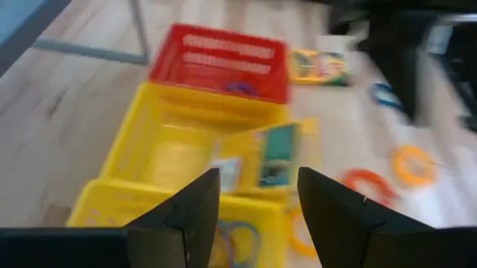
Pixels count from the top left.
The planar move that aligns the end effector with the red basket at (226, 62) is 3.1 cm left and 3.6 cm up.
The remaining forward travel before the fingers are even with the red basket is 26.4 cm.
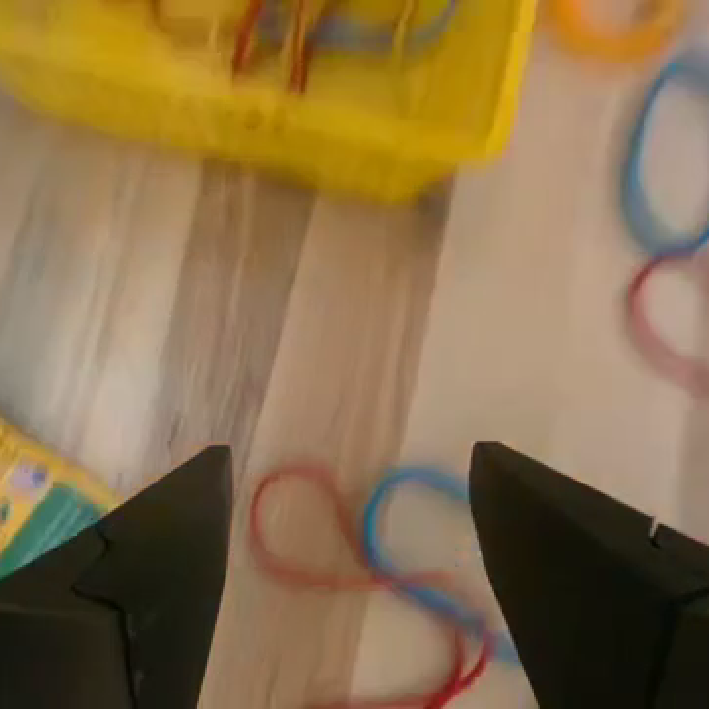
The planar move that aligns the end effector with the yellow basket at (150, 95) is 4.9 cm left and 6.4 cm up.
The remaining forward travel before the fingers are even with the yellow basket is 7.9 cm.
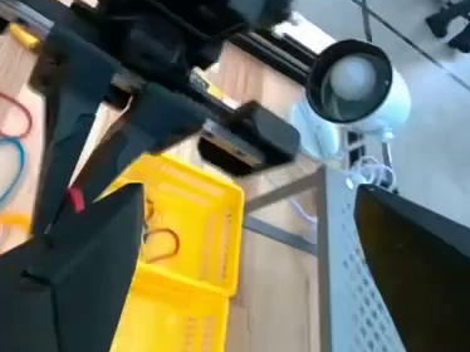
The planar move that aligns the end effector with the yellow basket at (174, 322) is 4.7 cm left and 25.2 cm down.
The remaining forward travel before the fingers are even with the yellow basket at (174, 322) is 20.4 cm.
